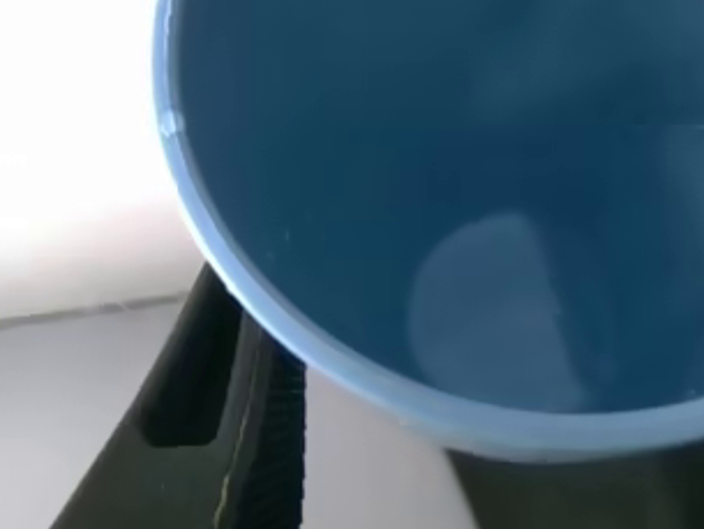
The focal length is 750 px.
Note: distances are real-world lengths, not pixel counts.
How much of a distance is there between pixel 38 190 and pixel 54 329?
0.13 metres

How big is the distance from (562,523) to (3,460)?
372 millimetres

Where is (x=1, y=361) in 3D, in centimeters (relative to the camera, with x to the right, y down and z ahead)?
(-24.9, 7.0, 57.9)

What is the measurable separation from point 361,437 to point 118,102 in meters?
0.29

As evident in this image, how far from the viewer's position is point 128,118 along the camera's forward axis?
1.613 ft

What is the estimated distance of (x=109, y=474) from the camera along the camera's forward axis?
82 mm

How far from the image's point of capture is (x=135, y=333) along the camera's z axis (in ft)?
1.98

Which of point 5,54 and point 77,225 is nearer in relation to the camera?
point 5,54

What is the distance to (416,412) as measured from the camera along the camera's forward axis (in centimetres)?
6.1

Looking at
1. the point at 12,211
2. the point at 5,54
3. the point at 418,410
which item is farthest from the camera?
the point at 12,211

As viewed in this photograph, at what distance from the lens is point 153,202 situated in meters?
0.55

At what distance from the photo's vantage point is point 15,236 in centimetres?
54.5

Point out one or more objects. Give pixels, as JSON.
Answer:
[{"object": "tilted light blue cup", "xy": [578, 135]}]

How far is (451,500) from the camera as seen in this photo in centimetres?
55.5

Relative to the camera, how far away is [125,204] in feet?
1.79

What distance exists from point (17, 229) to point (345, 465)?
0.28m

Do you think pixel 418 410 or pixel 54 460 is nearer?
pixel 418 410

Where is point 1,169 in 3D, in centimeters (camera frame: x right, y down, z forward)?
(-21.7, -6.0, 50.1)
